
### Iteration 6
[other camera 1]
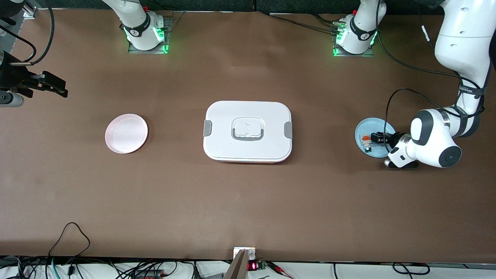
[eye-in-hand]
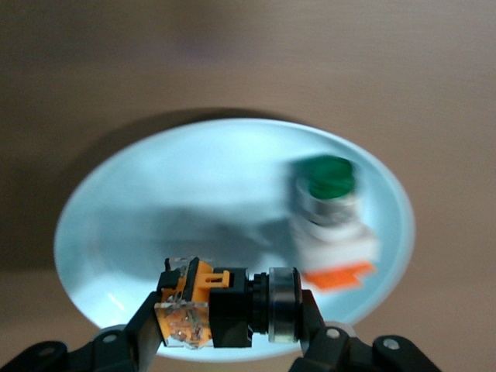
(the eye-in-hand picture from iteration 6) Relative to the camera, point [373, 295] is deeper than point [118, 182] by 55 mm.
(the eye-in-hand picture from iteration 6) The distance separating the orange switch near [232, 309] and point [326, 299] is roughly 102 mm.

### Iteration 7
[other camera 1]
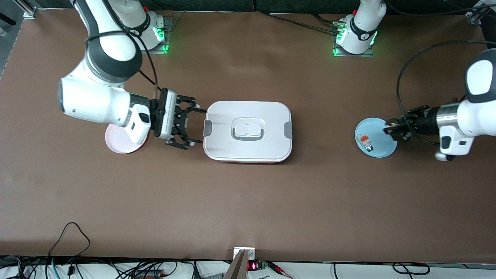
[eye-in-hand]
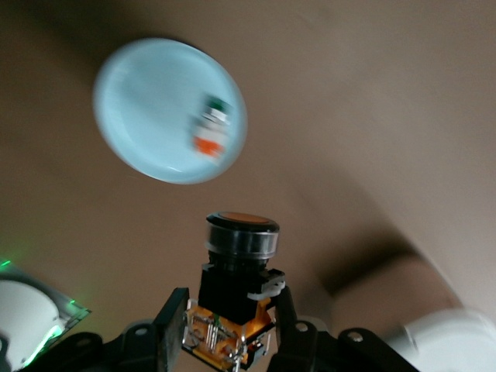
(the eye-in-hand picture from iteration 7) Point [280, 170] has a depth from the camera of 434 mm.
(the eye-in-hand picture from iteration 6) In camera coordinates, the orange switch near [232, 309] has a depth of 132 mm.
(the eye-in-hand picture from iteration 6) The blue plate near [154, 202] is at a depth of 147 mm.
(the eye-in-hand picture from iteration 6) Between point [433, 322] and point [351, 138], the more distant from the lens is point [433, 322].
